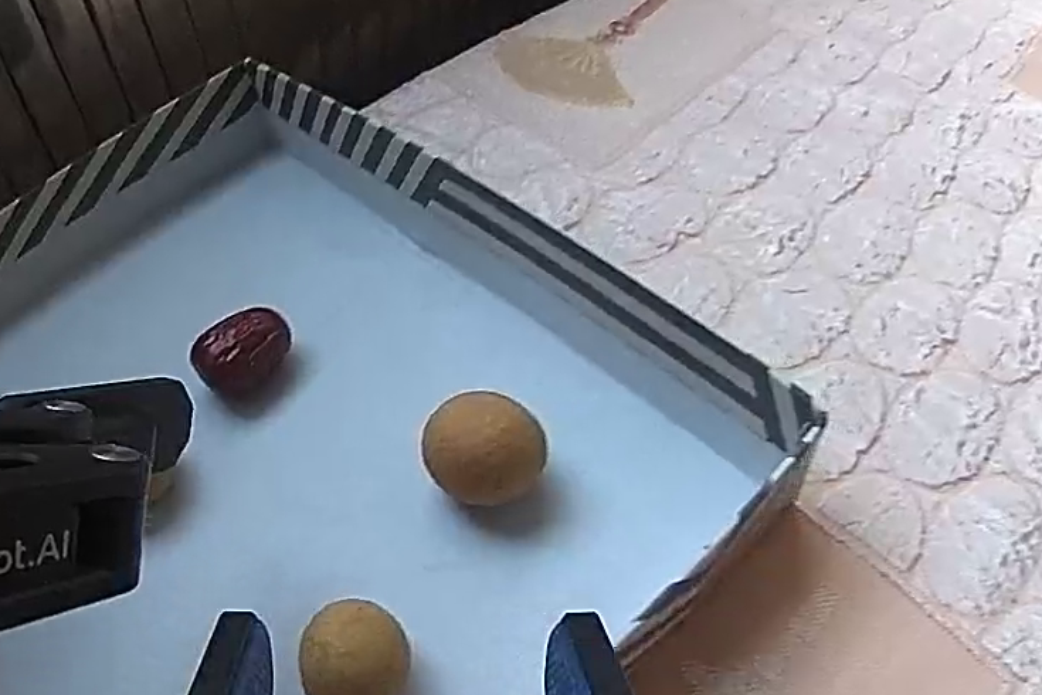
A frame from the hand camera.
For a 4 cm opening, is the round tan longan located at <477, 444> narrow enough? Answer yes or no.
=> yes
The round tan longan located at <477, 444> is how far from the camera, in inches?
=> 7.6 in
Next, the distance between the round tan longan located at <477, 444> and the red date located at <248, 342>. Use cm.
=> 7.3 cm
